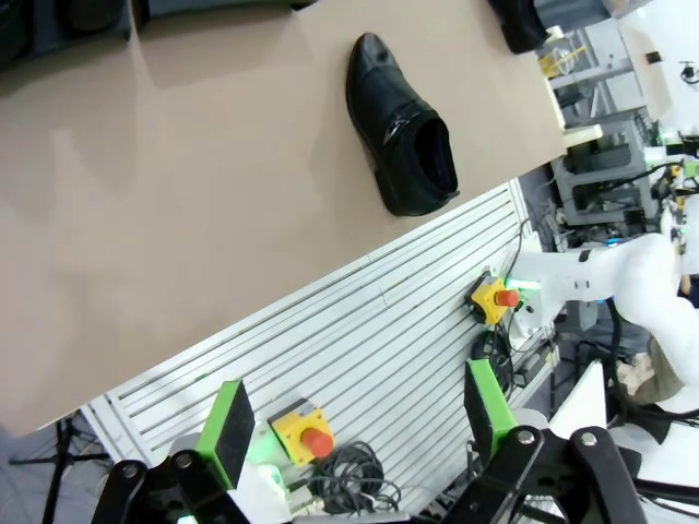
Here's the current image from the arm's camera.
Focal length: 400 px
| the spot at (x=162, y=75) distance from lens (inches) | 14.8 |
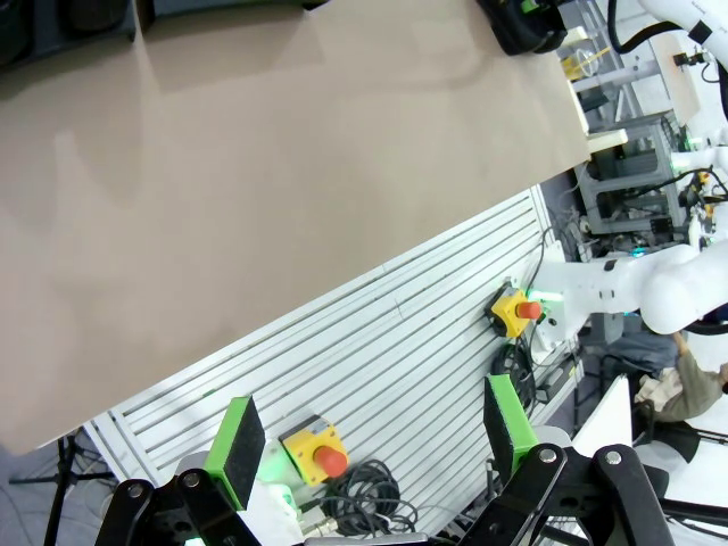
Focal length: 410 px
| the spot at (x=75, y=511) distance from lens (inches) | 37.3 |
